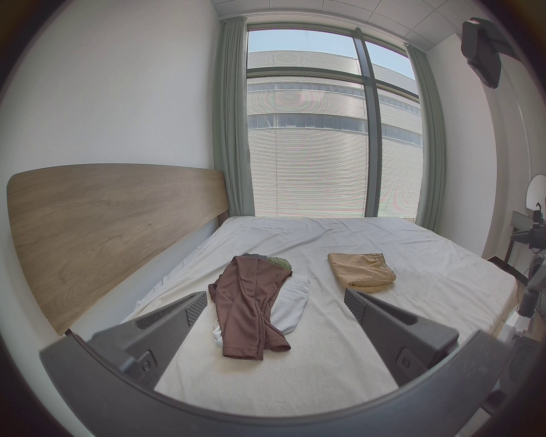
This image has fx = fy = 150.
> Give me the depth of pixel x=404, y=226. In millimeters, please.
1109 millimeters
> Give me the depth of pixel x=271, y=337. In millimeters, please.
301 millimeters
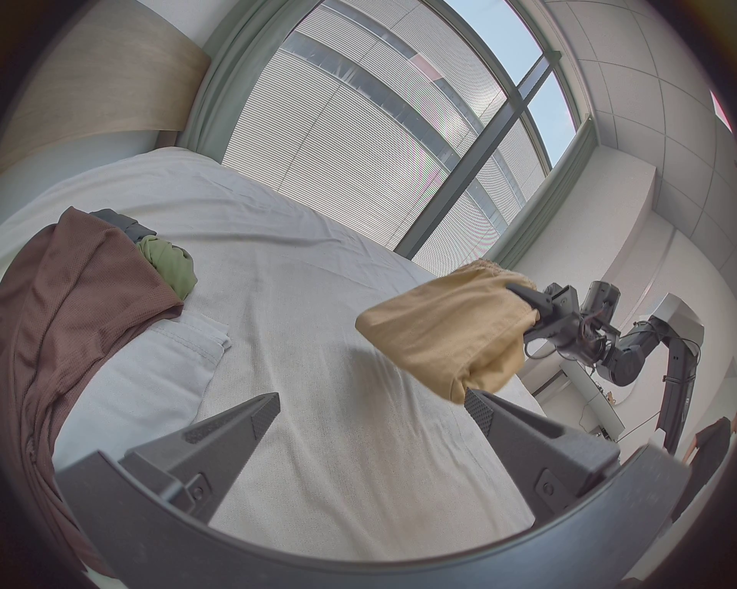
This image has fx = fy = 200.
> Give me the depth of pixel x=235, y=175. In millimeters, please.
745 millimeters
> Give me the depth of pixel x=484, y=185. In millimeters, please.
1296 millimeters
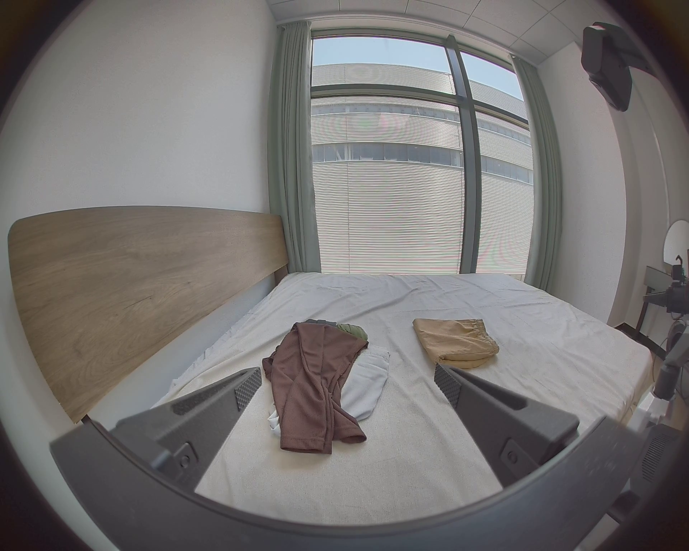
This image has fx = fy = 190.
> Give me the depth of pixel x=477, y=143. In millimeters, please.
1189 millimeters
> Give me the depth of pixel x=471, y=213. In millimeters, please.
1400 millimeters
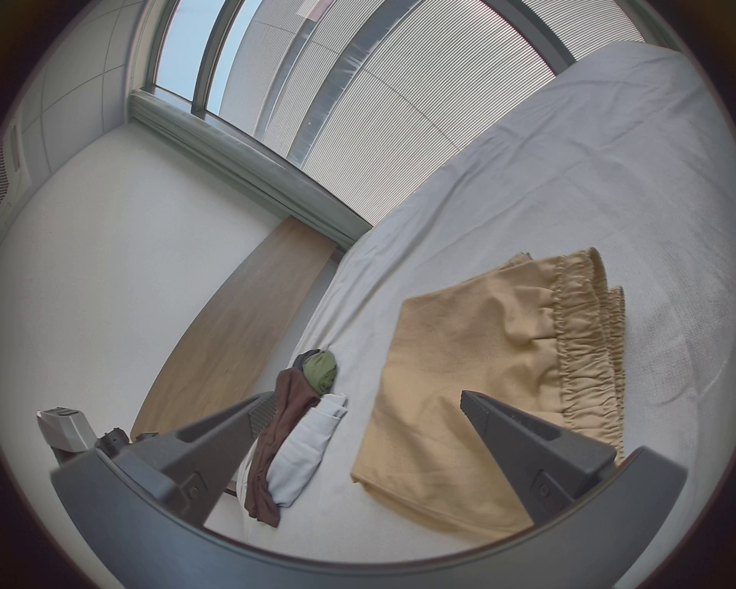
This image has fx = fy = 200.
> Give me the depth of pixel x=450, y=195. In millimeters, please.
474 millimeters
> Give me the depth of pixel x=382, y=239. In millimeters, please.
789 millimeters
